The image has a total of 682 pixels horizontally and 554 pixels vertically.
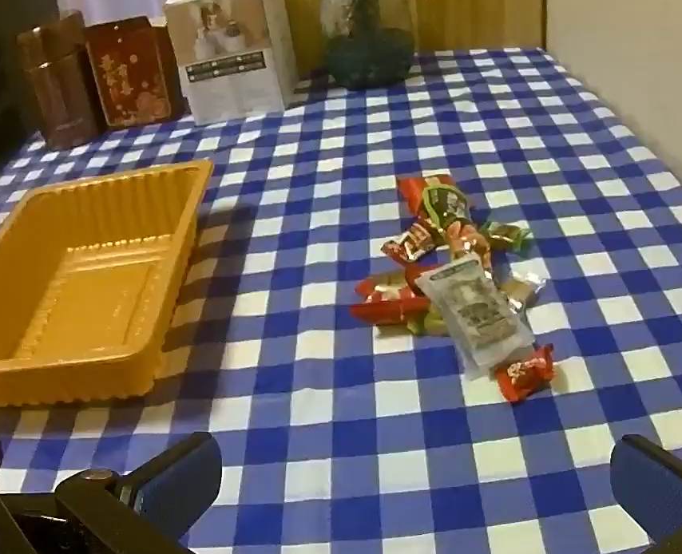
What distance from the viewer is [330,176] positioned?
0.60m

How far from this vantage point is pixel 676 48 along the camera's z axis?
47.8cm

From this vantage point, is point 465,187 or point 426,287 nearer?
point 426,287

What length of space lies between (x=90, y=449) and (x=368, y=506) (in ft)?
0.64

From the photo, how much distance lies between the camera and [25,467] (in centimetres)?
36.3

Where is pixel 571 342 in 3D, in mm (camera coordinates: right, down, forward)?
(152, 43, 374)

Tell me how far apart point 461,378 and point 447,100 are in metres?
0.45

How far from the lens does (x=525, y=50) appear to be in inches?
33.02

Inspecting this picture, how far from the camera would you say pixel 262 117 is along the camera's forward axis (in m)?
0.76

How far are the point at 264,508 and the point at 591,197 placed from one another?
38.5 cm

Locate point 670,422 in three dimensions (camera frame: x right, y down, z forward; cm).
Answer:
(19.3, 8.6, 30.8)

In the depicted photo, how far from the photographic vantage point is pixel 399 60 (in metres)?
0.75

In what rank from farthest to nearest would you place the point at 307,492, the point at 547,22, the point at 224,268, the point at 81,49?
the point at 547,22 > the point at 81,49 > the point at 224,268 > the point at 307,492

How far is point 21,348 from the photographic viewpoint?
470mm

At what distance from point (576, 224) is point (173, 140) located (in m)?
0.53

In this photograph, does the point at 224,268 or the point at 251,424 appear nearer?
the point at 251,424

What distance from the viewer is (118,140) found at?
796 millimetres

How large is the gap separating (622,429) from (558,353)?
0.07 m

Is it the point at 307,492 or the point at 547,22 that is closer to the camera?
the point at 307,492

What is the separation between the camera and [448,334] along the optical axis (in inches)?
15.56

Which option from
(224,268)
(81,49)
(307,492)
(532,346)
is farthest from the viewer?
(81,49)

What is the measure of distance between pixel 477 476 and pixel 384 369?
103 millimetres

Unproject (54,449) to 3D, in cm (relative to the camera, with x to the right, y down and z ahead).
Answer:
(-20.4, 11.7, 37.4)
